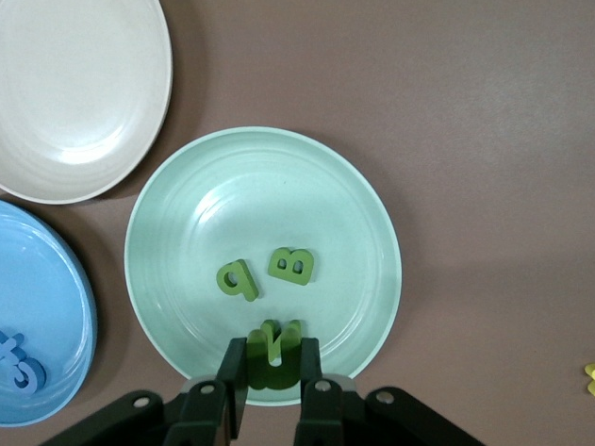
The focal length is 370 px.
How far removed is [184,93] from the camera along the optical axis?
0.892ft

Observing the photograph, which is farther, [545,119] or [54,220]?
[54,220]

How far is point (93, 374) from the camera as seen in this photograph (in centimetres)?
32.1

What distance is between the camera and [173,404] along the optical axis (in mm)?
118

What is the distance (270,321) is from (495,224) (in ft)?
0.57

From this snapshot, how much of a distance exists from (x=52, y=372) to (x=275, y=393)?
0.21 meters

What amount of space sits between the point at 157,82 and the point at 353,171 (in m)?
0.16

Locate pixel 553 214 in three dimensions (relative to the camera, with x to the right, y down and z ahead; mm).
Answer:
(169, -6, 239)

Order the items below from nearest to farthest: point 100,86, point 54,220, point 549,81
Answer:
point 549,81 → point 100,86 → point 54,220

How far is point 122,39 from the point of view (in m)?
0.27

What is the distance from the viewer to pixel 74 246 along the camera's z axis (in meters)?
0.31

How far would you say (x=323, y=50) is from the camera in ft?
0.82

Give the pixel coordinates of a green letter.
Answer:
[274,355]

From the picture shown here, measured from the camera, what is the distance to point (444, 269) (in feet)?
0.84

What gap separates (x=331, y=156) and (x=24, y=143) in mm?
252

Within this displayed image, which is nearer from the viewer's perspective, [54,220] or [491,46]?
[491,46]

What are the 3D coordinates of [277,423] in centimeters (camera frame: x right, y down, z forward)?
(-1.6, 16.4, 29.5)

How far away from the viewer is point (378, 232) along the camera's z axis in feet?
0.79
